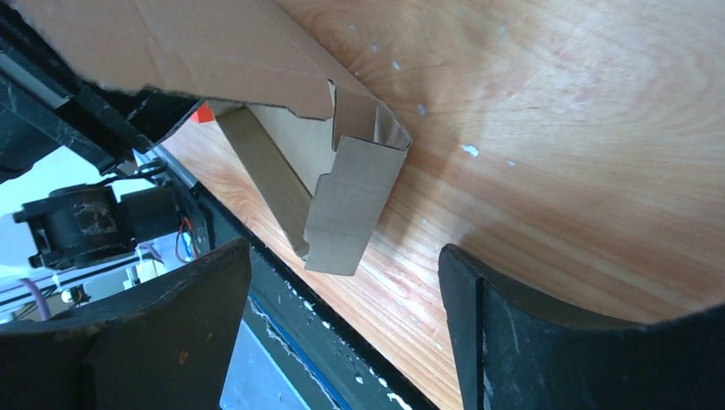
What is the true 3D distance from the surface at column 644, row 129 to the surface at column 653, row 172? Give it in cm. Roughly 1.1 centimetres
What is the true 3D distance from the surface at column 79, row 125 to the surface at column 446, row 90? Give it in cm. Roughly 17.6 centimetres
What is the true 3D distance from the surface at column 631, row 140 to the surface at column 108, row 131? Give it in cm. Roughly 23.0 centimetres
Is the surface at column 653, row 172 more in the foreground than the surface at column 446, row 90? Yes
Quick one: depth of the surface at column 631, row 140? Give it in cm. Roughly 9.5 centimetres
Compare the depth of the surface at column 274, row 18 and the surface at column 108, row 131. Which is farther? The surface at column 108, row 131
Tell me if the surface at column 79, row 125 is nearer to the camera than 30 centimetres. Yes
